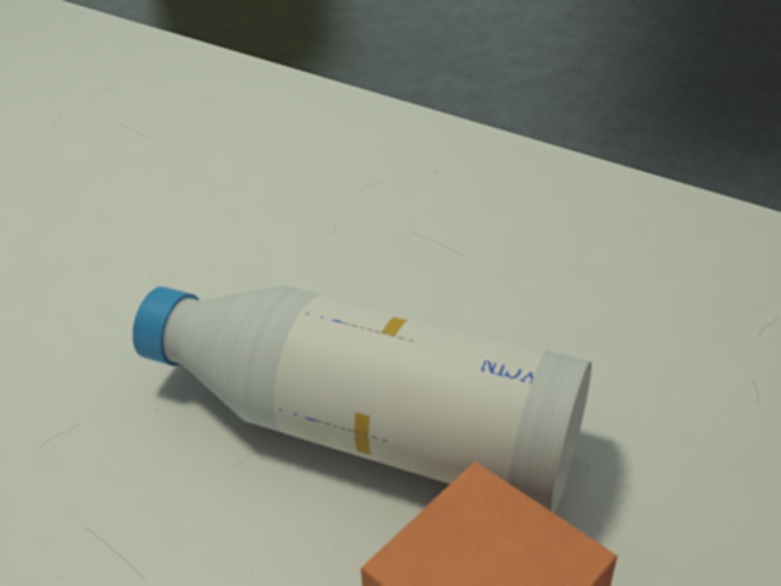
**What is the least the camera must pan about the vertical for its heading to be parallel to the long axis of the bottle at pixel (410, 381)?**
About 67 degrees.

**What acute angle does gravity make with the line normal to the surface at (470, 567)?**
About 0 degrees.

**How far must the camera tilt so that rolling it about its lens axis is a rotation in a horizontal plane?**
About 51 degrees.

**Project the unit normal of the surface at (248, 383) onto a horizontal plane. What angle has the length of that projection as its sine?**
About 69 degrees.

